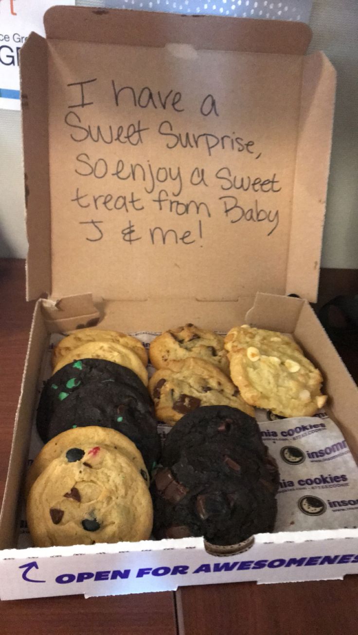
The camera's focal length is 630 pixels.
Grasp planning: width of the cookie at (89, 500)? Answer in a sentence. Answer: From the image, the width of the cookie at (89, 500) is estimated at 0.072 m.
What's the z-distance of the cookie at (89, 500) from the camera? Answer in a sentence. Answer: The depth of the cookie at (89, 500) is 0.368 m.
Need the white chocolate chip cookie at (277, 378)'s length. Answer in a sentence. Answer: Tip to tip, the white chocolate chip cookie at (277, 378) measures about 0.083 m.
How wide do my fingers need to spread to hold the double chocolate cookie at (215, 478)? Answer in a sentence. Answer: The width of the double chocolate cookie at (215, 478) is 0.082 m.
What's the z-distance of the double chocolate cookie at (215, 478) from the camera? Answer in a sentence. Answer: Looking through the camera, the double chocolate cookie at (215, 478) is about 0.388 m away.
